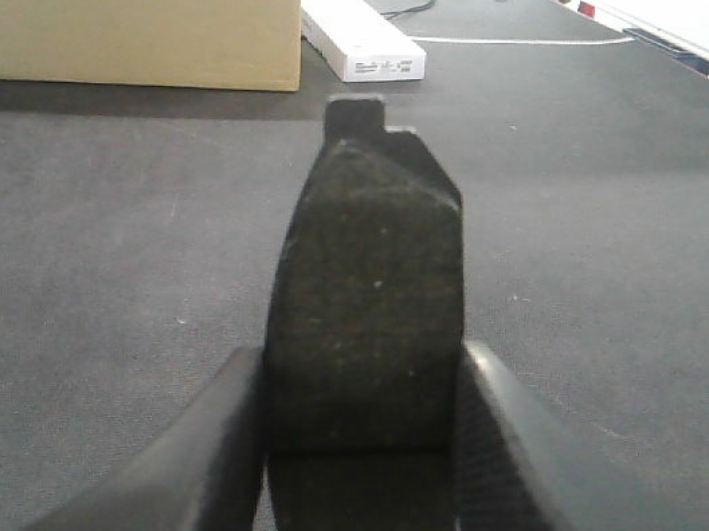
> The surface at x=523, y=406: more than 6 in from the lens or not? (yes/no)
no
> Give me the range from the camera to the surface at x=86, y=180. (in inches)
about 27.6 in
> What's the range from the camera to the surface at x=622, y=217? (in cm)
about 70.7 cm
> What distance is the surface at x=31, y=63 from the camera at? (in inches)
about 36.2 in
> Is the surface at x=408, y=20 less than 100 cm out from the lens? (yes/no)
no
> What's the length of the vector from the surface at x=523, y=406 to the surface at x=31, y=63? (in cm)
about 99.5 cm
